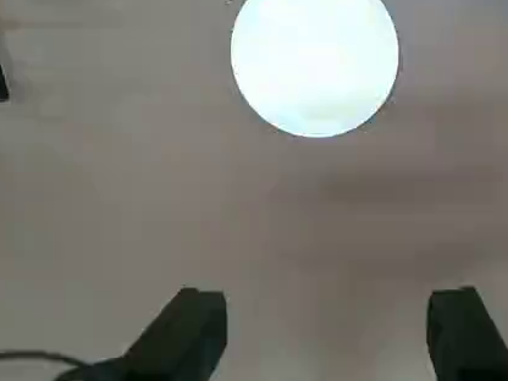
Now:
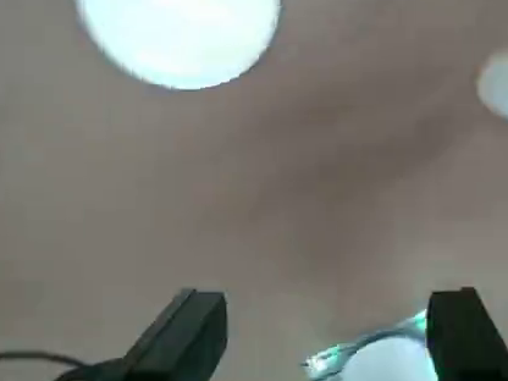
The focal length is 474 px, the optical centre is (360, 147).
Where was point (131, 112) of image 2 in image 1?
[226, 132]
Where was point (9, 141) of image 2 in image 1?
[116, 116]
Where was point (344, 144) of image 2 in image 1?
[394, 231]
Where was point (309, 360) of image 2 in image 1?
out of view
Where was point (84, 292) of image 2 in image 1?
[109, 271]
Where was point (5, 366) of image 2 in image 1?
[6, 310]
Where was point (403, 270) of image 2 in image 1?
[399, 369]
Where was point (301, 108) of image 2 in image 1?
[370, 184]
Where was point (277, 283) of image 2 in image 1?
[280, 334]
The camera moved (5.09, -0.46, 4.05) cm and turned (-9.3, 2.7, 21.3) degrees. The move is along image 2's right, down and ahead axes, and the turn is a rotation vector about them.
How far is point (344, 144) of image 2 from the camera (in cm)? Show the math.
Same point in image 1: (394, 231)
Lens distortion: small
With the camera's turn undone = (394, 231) rotated by (9.3, -2.7, -21.3) degrees = (385, 141)
Shift in x = 385 - 344 = 41 px
Pixels from centre = 385 - 360 = 25 px
Depth = (focal length * move right - pixels from centre * move ahead) / shift = (474 * 5.09 - 25 * 4.05) / 41 = (2412.66 - 101.25) / 41 = 2311.41 / 41 = 56.4 cm
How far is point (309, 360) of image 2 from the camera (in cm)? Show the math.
Same point in image 1: out of view, so can't triangulate
Depth by eye ~ 69.2 cm
